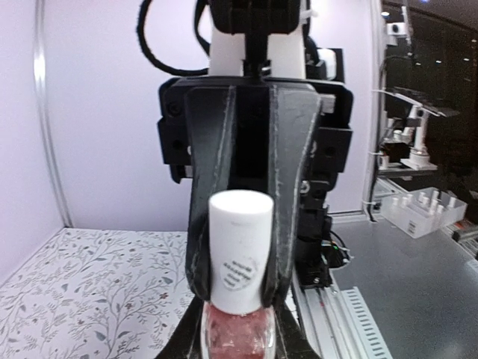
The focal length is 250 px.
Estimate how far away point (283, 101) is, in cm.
9.3
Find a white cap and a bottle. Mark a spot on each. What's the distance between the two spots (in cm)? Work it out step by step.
White cap: at (240, 213), depth ≈ 5.6 cm
Bottle: at (237, 328), depth ≈ 6.0 cm
Gap across the image ≈ 3.3 cm
Depth gap = 6.0 - 5.6 = 0.4 cm
Straight-line distance = √(gap across the image² + depth gap²) = √(3.3² + 0.4²) = 3.3 cm
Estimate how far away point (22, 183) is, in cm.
57.1
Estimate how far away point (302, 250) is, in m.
0.508
